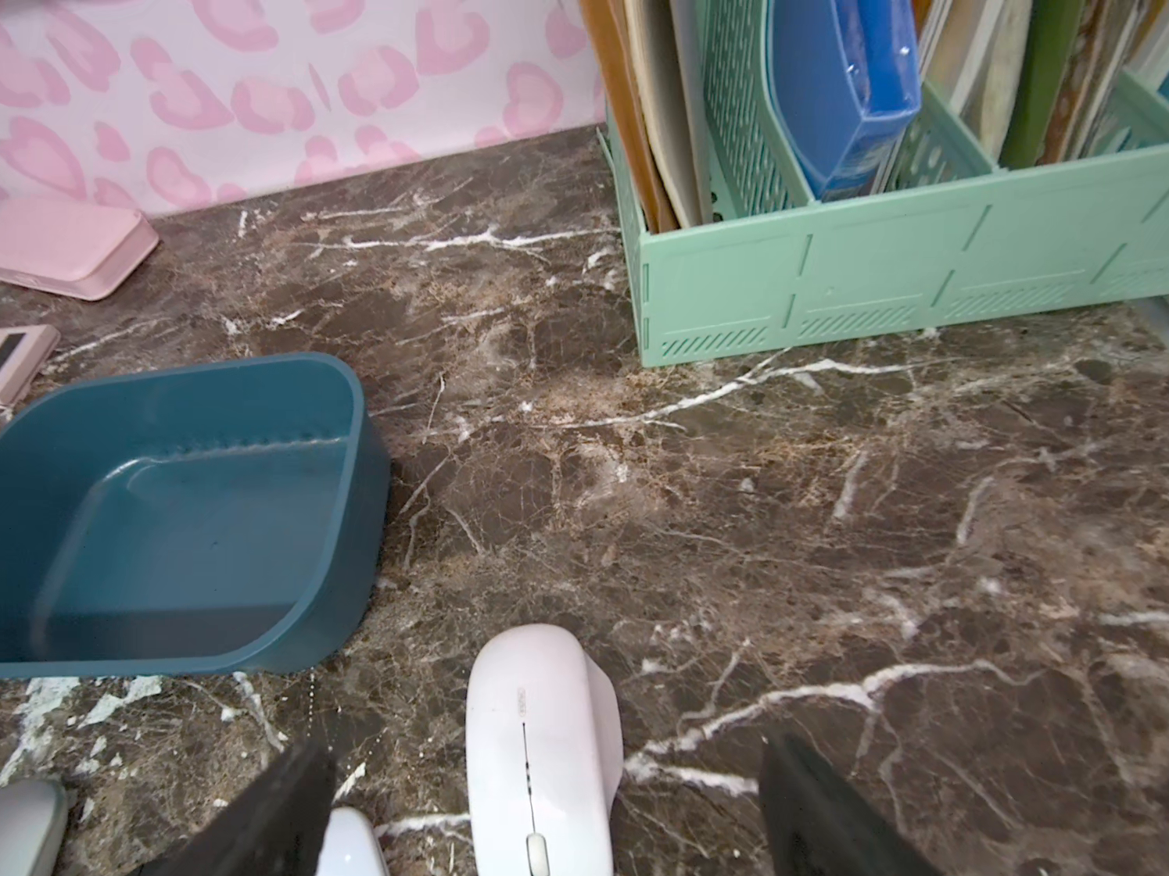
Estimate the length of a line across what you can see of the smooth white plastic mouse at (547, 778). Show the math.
True size ≈ 6.6 cm
Edges: (467, 781), (621, 777)
Size in the image = √((621 − 467)² + (781 − 777)²) = 154 px
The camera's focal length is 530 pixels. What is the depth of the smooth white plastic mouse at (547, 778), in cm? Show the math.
Depth = focal length × true size ÷ size in the image = 530 × 6.6 ÷ 154 = 22.7 cm
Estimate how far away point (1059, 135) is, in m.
0.262
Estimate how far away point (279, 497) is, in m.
0.338
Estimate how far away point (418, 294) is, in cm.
41.1
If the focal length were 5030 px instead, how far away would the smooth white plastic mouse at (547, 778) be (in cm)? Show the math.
Depth = focal length × true size ÷ size in the image = 5030 × 6.6 ÷ 154 = 215.6 cm
